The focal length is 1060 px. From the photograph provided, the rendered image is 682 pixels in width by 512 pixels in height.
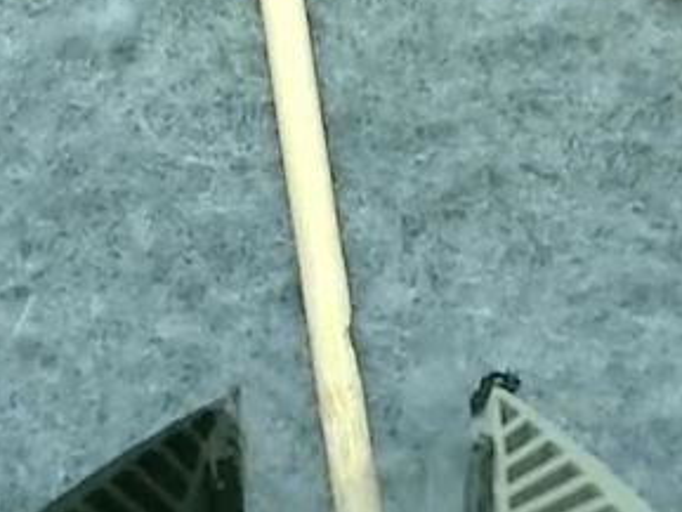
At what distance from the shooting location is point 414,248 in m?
0.14

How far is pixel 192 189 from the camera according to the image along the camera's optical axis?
141 mm

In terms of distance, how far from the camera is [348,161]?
139 millimetres

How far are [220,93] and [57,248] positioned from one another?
30 millimetres

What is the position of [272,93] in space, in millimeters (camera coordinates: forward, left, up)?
(139, 9, 21)

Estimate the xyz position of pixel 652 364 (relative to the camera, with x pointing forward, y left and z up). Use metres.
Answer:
(0.134, -0.038, -0.013)

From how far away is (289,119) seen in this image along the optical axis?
138 millimetres

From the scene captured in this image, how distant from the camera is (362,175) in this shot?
0.14 meters

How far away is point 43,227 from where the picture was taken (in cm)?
14.2

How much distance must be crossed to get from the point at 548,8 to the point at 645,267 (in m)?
0.04

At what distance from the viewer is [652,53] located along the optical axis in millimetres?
137

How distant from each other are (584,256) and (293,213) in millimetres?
37

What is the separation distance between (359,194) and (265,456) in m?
0.04

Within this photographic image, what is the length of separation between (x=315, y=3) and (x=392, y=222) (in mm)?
31

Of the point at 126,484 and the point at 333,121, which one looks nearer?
the point at 126,484

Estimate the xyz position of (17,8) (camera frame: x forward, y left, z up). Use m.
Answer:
(0.145, 0.045, 0.034)

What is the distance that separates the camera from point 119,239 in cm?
14.1

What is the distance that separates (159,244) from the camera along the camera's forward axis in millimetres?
140

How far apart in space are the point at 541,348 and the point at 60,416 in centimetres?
6.3

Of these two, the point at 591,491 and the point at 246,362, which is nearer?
the point at 591,491
